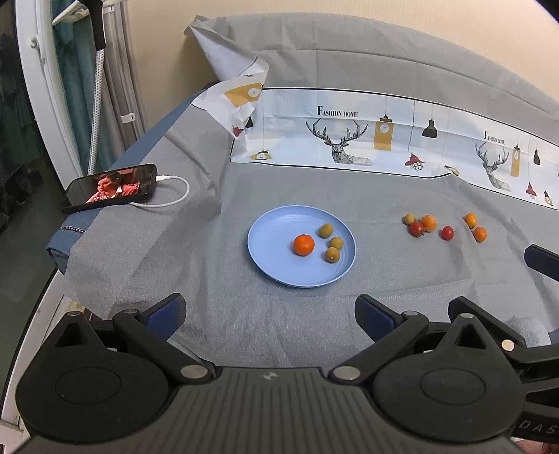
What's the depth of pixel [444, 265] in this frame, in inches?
That's 17.1 inches.
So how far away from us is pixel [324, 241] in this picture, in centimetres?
About 47.9 centimetres from the camera.
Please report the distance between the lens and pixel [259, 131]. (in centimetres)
Estimated at 75.0 centimetres.
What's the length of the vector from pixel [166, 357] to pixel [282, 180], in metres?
Best guess: 0.590 metres.
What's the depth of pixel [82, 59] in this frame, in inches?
Roughly 20.2 inches from the viewpoint.
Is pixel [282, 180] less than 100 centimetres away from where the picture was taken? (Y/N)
Y
